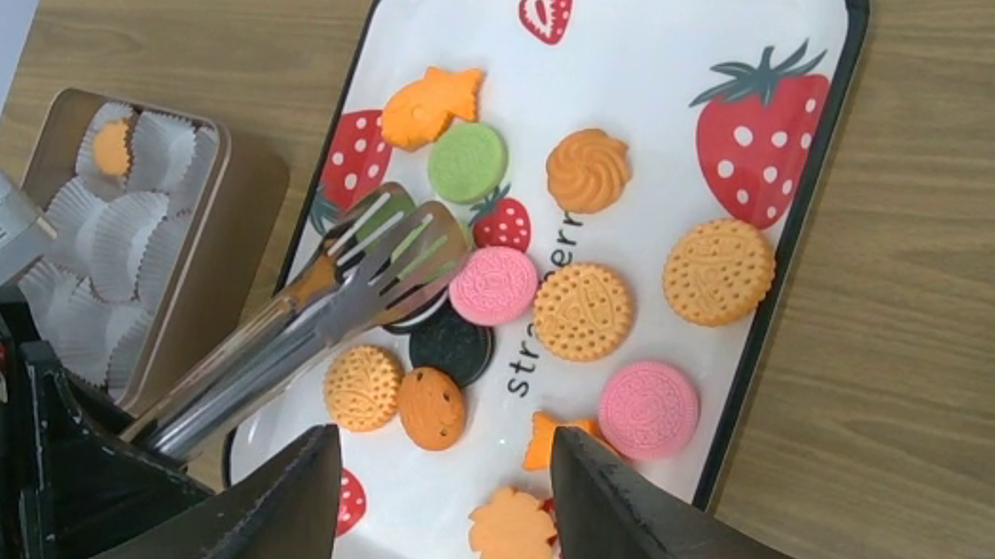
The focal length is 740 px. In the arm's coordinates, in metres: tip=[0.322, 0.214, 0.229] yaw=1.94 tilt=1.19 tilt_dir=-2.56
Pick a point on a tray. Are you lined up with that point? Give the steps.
Tray: pixel (666, 10)
Spot straight below the gripper: (669, 502)
Gap right in the image ≈ 0.021 m
Gap up in the image ≈ 0.234 m
Image right, in the arm's axes = (cos(yaw), sin(yaw)) = (cos(1.94), sin(1.94)) = (-0.361, 0.933)
Image up, in the arm's axes = (-sin(yaw), cos(yaw)) = (-0.933, -0.361)
Move = gap right · image right + gap up · image up = 0.021 · (-0.361, 0.933) + 0.234 · (-0.933, -0.361) = (-0.226, -0.065) m
New position = tip + move = (0.322, 0.214) + (-0.226, -0.065) = (0.096, 0.149) m
Length of the move = √((-0.226)² + (-0.065)²) = 0.235 m
Lined up (within 0.02 m)? 0.235 ≥ 0.02, so no
